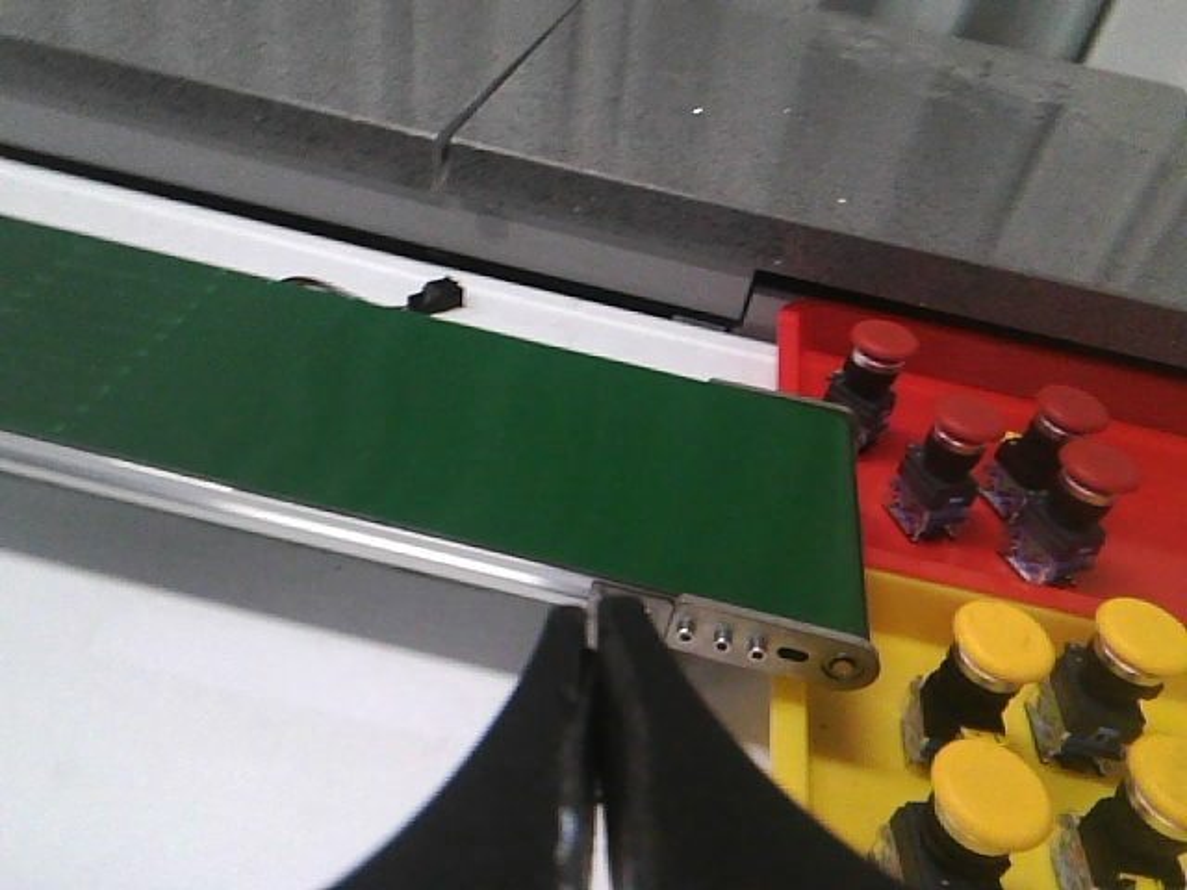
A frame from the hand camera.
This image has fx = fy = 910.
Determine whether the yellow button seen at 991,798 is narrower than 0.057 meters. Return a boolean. True
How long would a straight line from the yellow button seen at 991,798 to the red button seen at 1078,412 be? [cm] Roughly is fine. 26 centimeters.
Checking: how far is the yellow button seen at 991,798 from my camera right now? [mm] 294 millimeters.
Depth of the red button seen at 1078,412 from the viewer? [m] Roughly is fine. 0.48 meters.
